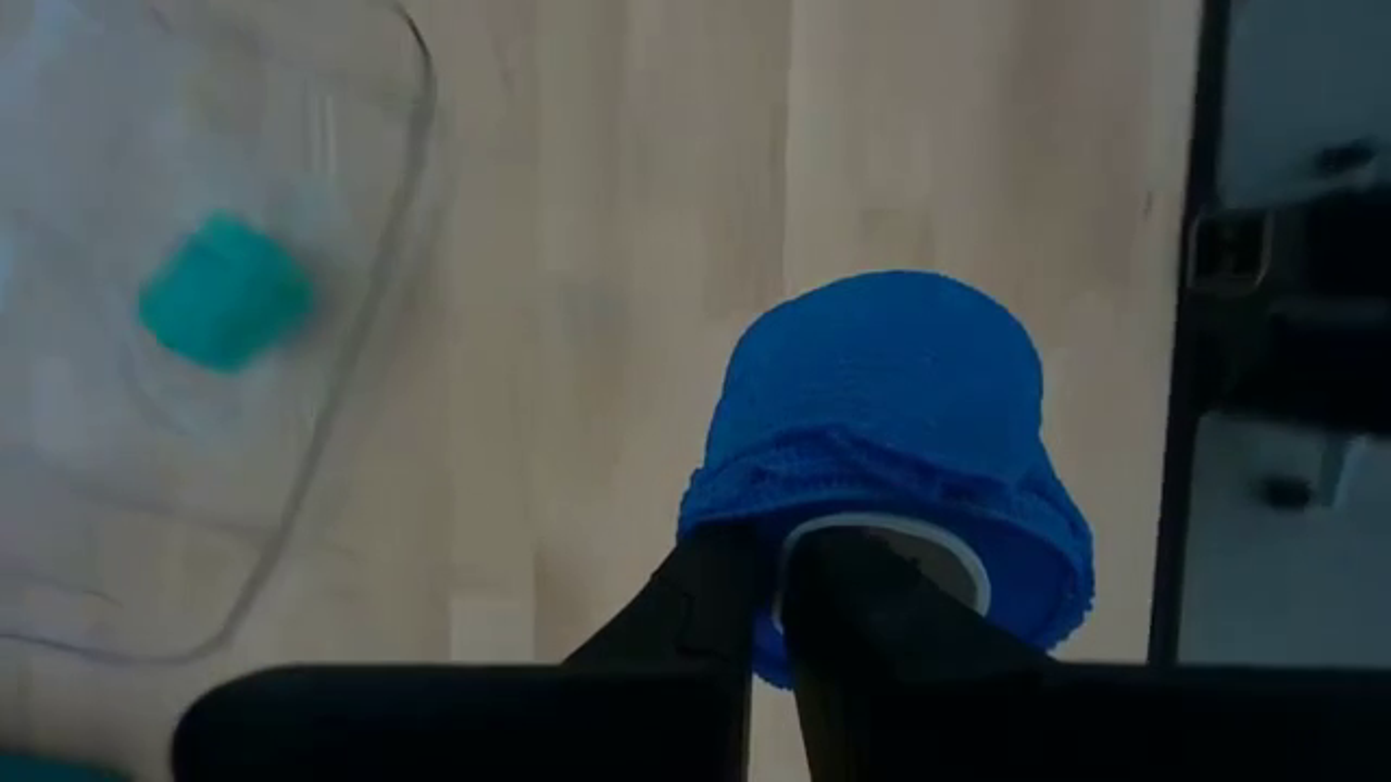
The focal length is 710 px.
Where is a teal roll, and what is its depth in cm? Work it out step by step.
Location: (222, 292)
Opposite edges: (175, 351), (282, 244)
Span in the image = √((282 - 175)² + (351 - 244)²) = 151 px
Actual span ≈ 6.3 cm
Distance = focal length · actual span / span in the image = 710 · 6.3 / 151 = 29.6 cm
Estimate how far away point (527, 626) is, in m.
0.372
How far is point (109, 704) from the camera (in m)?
0.339
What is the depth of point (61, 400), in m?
0.325
